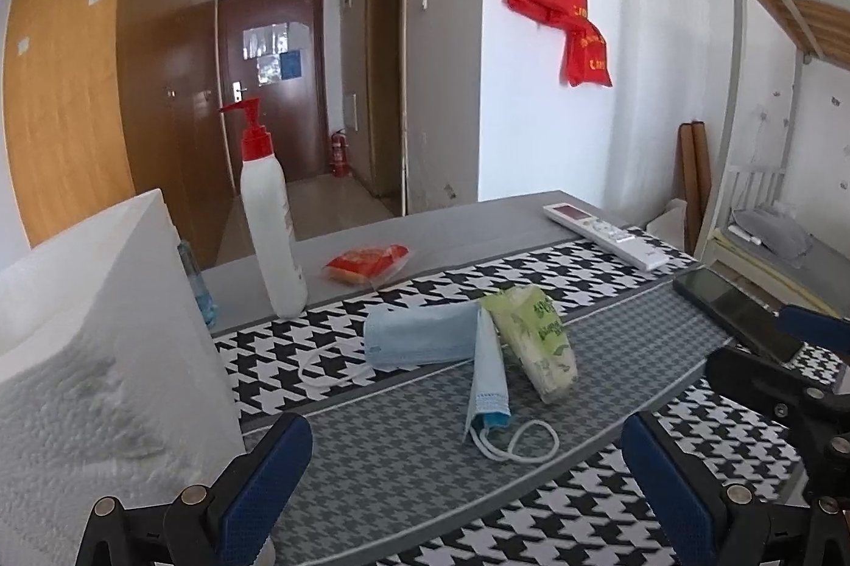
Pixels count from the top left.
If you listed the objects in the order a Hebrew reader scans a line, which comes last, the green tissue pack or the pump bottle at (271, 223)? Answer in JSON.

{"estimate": "the pump bottle"}

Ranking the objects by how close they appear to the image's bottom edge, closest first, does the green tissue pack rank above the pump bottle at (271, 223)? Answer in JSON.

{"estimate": "yes"}

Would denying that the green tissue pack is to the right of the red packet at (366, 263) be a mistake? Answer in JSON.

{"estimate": "yes"}

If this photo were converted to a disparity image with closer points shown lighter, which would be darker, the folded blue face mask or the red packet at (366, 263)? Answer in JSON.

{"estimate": "the red packet"}

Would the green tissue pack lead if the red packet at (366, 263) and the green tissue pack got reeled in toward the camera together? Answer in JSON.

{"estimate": "yes"}

